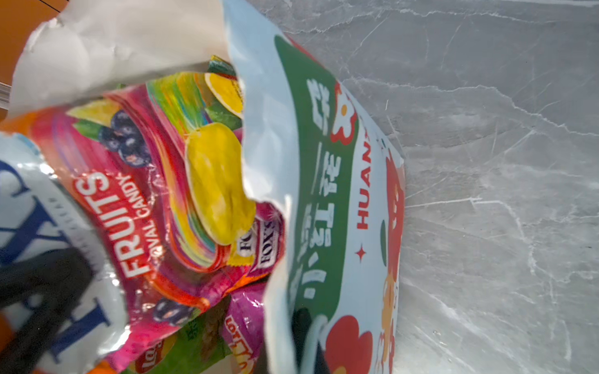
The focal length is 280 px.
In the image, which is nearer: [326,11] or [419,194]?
[419,194]

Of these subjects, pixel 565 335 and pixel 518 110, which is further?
pixel 518 110

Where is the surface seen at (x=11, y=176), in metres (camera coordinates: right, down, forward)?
(-0.098, -0.003, 0.090)

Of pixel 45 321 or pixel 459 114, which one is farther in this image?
pixel 459 114

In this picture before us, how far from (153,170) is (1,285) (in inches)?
2.12

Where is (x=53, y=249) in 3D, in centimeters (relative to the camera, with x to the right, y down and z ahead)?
(-8.8, 2.1, 9.7)

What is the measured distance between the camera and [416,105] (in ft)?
0.981

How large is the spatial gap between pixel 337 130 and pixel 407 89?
23.4 cm

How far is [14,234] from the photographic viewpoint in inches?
3.57

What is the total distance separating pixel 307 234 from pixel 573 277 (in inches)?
10.38

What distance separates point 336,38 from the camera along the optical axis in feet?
1.149

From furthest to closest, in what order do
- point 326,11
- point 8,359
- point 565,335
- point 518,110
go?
point 326,11, point 518,110, point 565,335, point 8,359

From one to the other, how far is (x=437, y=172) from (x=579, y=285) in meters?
0.130

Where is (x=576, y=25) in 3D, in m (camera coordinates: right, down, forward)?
(0.253, -0.139, 0.251)

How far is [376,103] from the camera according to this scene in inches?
12.49

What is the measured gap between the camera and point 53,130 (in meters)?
0.095

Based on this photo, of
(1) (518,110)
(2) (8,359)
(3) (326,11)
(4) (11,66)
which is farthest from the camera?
(4) (11,66)

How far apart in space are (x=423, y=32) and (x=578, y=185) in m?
0.199

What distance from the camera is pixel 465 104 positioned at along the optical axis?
28.0 centimetres

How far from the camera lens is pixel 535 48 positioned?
0.262 metres

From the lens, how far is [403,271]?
28.4 centimetres

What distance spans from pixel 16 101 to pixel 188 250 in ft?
0.366

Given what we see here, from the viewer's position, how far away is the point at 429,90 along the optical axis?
296 millimetres
